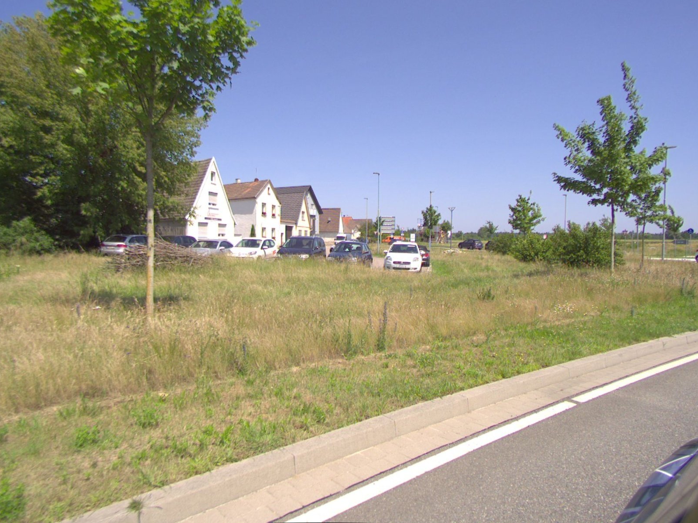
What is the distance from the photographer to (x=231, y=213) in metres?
40.8

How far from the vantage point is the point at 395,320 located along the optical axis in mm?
7131

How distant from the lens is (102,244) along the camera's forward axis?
873 inches

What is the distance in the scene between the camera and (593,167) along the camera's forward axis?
1506 cm

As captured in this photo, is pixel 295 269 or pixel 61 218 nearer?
pixel 295 269

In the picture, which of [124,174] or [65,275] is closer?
[65,275]

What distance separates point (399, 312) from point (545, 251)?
22375 mm

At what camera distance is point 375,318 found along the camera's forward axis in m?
7.20

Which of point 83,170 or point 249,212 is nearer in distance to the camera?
point 83,170

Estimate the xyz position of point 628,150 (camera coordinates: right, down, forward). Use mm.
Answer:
(9382, -3625, 15209)

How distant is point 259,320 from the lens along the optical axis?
676 centimetres

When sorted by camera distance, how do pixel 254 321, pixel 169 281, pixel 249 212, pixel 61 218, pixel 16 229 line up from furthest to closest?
pixel 249 212 > pixel 61 218 > pixel 16 229 > pixel 169 281 > pixel 254 321

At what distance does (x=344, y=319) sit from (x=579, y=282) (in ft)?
32.0

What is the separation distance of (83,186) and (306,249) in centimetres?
1268

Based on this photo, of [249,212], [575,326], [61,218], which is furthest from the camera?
[249,212]

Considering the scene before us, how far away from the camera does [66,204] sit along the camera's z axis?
23363mm

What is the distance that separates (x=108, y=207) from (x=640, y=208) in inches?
1277

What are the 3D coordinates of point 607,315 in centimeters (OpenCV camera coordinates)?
(539, 108, 944)

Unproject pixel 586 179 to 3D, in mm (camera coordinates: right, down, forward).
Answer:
(8533, -2847, 16168)

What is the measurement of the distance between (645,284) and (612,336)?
277 inches

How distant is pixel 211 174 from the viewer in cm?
3748

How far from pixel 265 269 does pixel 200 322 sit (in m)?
8.08

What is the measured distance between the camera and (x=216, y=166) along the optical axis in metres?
37.7
